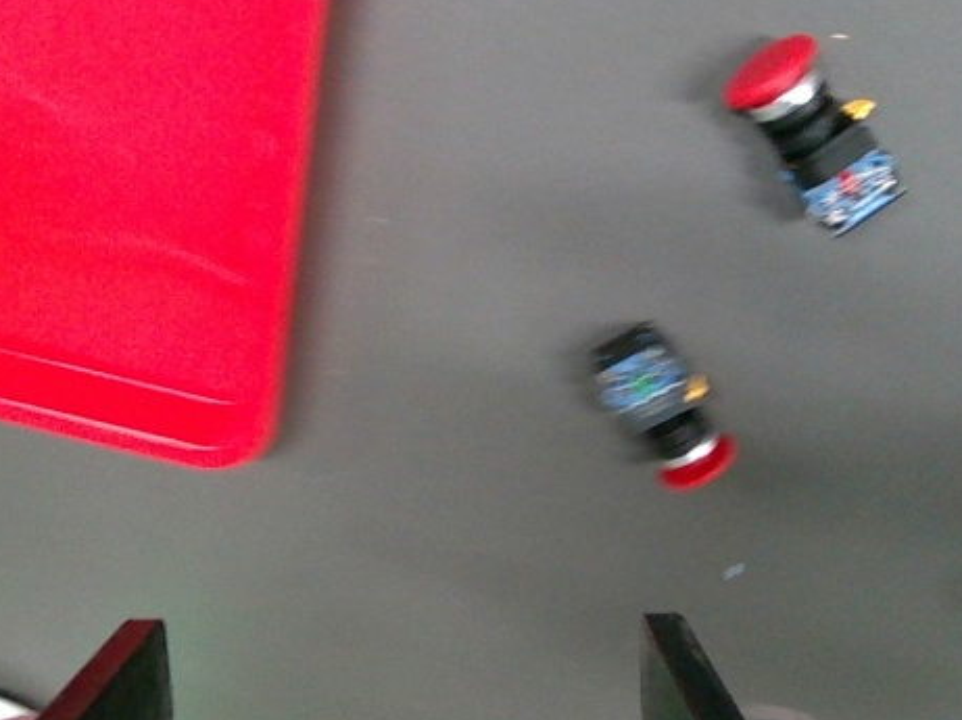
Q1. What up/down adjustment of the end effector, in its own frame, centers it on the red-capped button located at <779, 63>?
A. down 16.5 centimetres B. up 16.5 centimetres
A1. B

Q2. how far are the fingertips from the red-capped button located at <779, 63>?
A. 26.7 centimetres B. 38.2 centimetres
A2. A

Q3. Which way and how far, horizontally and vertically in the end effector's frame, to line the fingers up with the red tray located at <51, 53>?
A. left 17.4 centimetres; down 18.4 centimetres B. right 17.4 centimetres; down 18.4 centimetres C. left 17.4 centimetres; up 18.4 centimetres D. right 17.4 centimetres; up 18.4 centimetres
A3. C

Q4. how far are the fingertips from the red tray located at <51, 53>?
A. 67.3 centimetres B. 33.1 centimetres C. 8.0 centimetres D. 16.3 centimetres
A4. B

